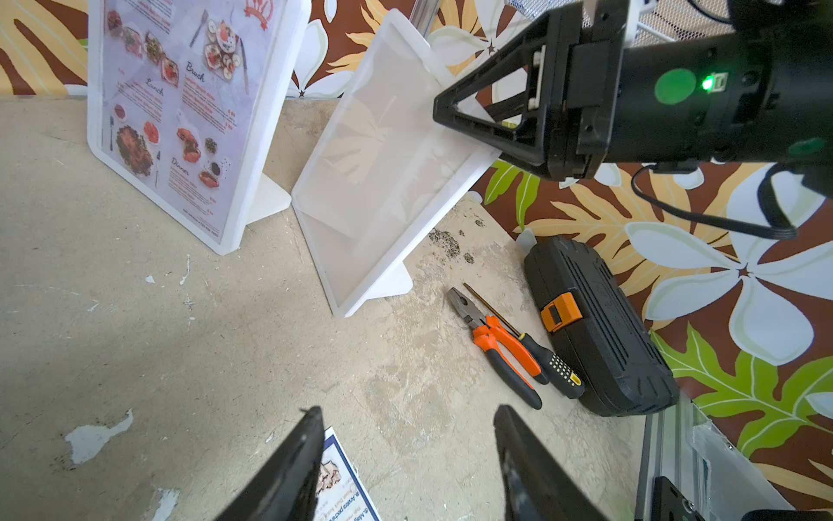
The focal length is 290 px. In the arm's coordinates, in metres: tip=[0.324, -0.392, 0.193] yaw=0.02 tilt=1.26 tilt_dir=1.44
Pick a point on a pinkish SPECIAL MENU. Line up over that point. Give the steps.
Pinkish SPECIAL MENU: pixel (186, 51)
Spot straight below the gripper: (310, 494)
Error right in the image ≈ -0.172 m
Error up in the image ≈ 0.220 m
Image right, in the arm's axes = (cos(yaw), sin(yaw)) = (cos(0.02), sin(0.02)) = (1.000, 0.020)
Image up, in the arm's axes = (-sin(yaw), cos(yaw)) = (-0.020, 1.000)
Move = error right × image right + error up × image up = -0.172 × (1.000, 0.020) + 0.220 × (-0.020, 1.000) = (-0.176, 0.217) m
Goal = tip + move = (0.324, -0.392) + (-0.176, 0.217) = (0.148, -0.175) m
Length of the move = √((-0.176)² + 0.217²) = 0.279 m
Lined up before moving (within 0.02 m)? 0.279 ≥ 0.02, so no
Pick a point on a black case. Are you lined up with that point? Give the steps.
Black case: pixel (605, 346)
Spot straight below the gripper: (310, 494)
Error right in the image ≈ 0.317 m
Error up in the image ≈ 0.148 m
Image right, in the arm's axes = (cos(yaw), sin(yaw)) = (cos(0.02), sin(0.02)) = (1.000, 0.020)
Image up, in the arm's axes = (-sin(yaw), cos(yaw)) = (-0.020, 1.000)
Move = error right × image right + error up × image up = 0.317 × (1.000, 0.020) + 0.148 × (-0.020, 1.000) = (0.314, 0.154) m
Goal = tip + move = (0.324, -0.392) + (0.314, 0.154) = (0.638, -0.238) m
Length of the move = √(0.314² + 0.154²) = 0.350 m
Lined up (within 0.02 m)? 0.350 ≥ 0.02, so no
